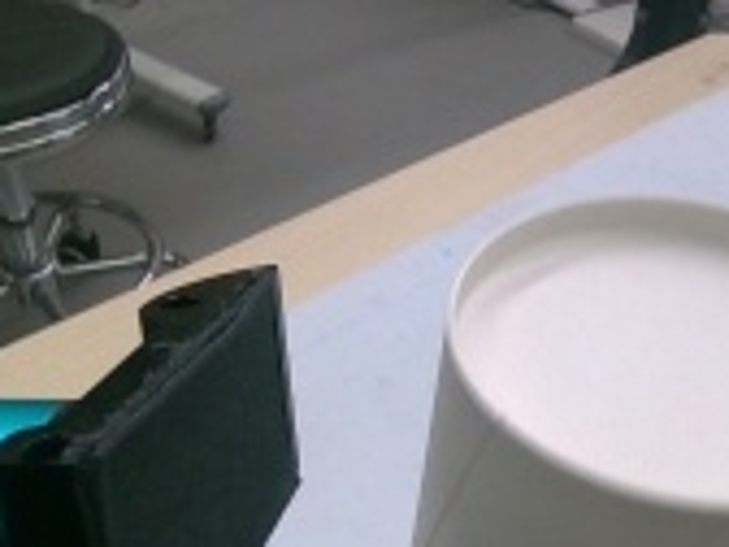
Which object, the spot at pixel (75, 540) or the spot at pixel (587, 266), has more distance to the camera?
the spot at pixel (587, 266)
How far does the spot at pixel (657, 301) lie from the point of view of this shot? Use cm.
10.8 cm
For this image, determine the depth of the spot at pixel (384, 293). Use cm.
40.6 cm
